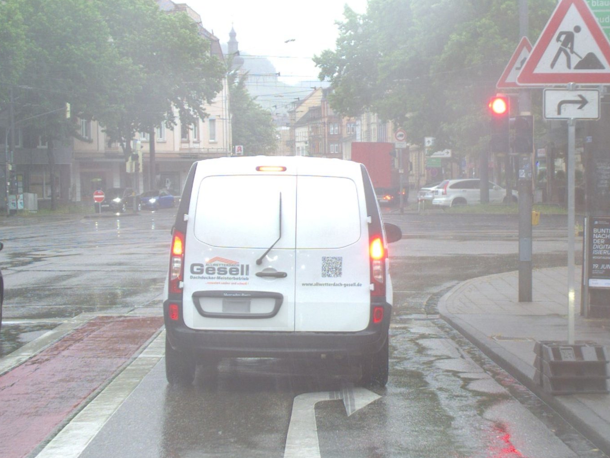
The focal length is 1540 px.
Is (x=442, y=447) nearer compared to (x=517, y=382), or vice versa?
(x=442, y=447)

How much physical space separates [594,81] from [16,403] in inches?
188

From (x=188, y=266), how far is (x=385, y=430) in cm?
214

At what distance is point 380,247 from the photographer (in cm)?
1142

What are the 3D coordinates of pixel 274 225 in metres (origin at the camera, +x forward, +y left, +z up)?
(11.42, 0.23, 0.02)

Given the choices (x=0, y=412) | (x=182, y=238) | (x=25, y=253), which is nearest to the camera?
(x=0, y=412)

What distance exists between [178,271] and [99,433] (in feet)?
5.97

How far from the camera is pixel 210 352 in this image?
1141cm

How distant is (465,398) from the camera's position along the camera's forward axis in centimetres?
1158

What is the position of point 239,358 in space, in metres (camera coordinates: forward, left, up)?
(11.37, 0.48, -0.94)

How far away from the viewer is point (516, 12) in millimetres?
19146

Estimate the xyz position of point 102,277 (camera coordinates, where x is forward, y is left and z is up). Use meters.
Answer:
(11.37, 1.49, -0.35)

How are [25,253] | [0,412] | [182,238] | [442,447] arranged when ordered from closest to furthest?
[442,447] < [0,412] < [25,253] < [182,238]

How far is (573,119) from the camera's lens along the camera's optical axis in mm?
11158

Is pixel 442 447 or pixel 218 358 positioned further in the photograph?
pixel 218 358

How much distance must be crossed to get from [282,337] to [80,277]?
60.4 inches

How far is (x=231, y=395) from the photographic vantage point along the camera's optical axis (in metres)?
11.4

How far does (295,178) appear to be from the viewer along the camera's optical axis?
11.4 m

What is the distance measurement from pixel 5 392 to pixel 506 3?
31.9 ft

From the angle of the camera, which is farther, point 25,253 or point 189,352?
point 25,253

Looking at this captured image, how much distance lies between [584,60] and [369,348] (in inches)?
103

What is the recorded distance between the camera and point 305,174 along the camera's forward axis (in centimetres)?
1146

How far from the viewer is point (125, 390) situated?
11.8 metres
